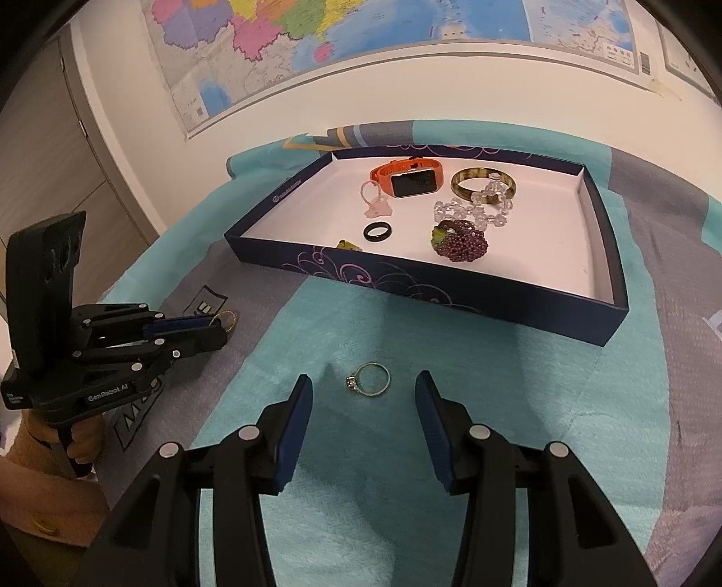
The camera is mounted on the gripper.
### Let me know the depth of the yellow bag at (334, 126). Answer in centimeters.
I can't tell, because I don't see any yellow bag.

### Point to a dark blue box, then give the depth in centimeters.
(406, 276), 14.9cm

